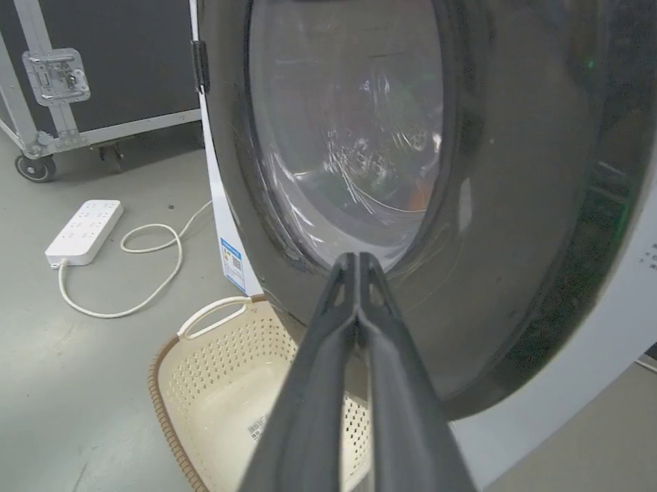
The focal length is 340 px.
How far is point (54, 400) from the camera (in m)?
0.522
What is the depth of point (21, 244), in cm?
78.9
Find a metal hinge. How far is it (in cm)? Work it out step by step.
Position in the image: (57, 77)
Edges: (30, 82), (83, 68)
Span in the image = √((83 - 30)² + (82 - 68)²) = 55 px
True span ≈ 12.3 cm
Depth = focal length × true span / span in the image = 340 × 12.3 / 55 = 76.0 cm
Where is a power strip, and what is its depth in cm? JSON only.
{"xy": [72, 250], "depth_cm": 75.5}
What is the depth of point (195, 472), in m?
0.349
